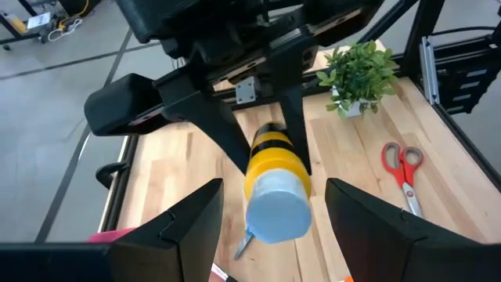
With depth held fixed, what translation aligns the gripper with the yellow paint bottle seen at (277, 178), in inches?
right: 0.0, up: 0.1
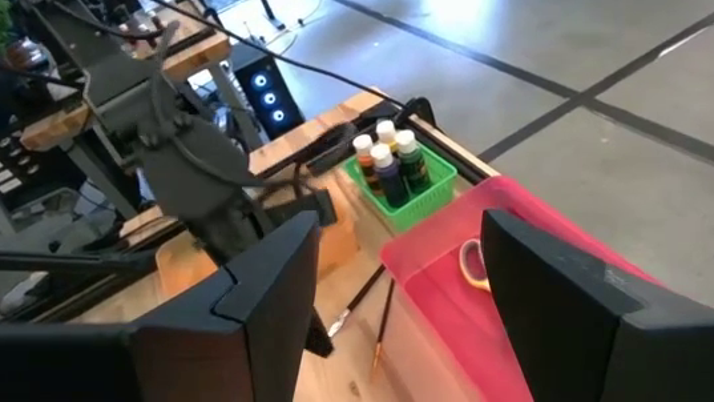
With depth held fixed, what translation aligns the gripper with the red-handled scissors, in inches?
right: 4.5, down: 9.7
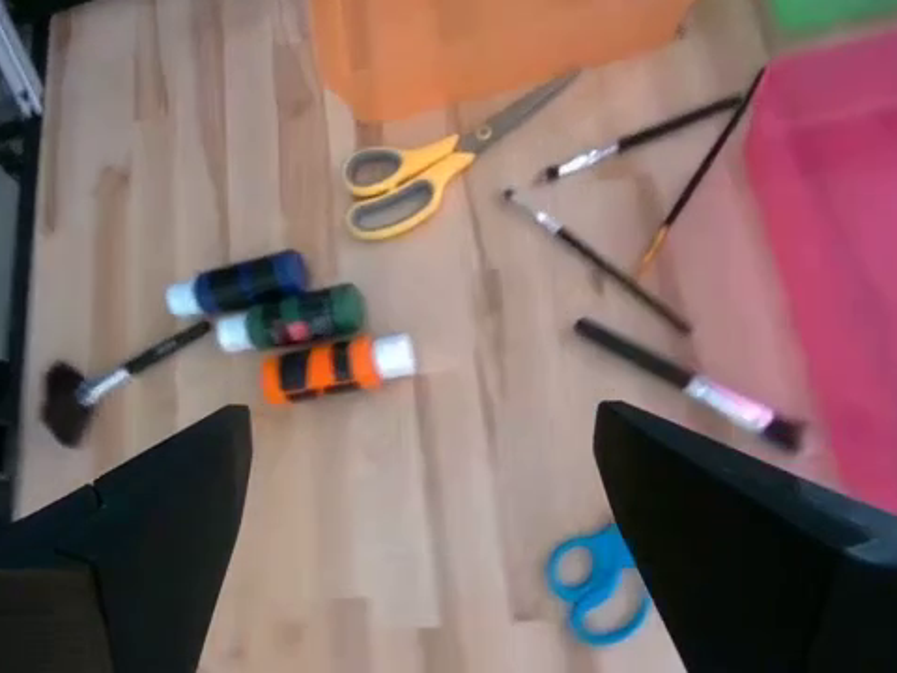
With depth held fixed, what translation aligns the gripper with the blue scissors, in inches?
right: 4.2, down: 8.2
